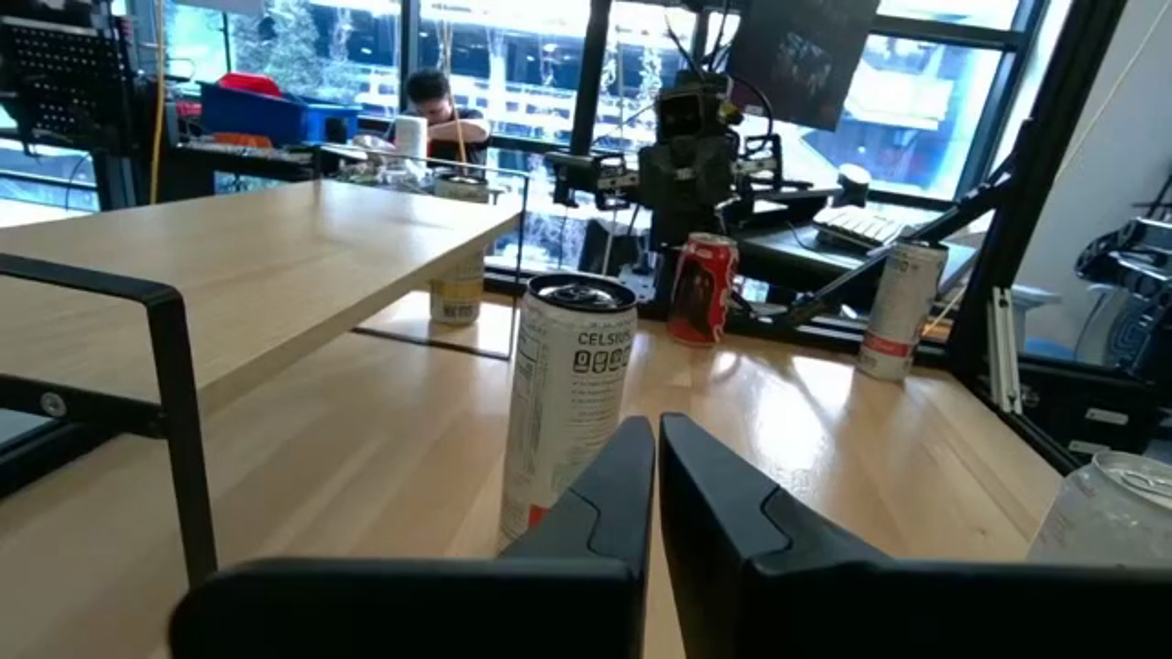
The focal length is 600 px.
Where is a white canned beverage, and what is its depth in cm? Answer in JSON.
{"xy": [1108, 518], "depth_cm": 24.5}
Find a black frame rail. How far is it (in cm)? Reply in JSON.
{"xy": [165, 420], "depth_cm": 16.5}
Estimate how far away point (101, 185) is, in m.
2.178
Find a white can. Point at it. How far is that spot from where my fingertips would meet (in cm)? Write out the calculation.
Where the fingertips would meet: pixel (646, 439), depth ≈ 11.0 cm
White can: pixel (918, 259), depth ≈ 61.9 cm
Ahead = object depth - fingertip depth = 61.9 - 11.0 = 50.9 cm
Right of the fingertips ≈ 33.4 cm
Down from the fingertips ≈ -10.0 cm
Total distance = √(ahead² + right² + down²) = √(50.9² + 33.4² + (-10.0)²) = 61.7 cm
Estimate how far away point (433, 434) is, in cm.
43.9
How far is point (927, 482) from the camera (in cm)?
46.9
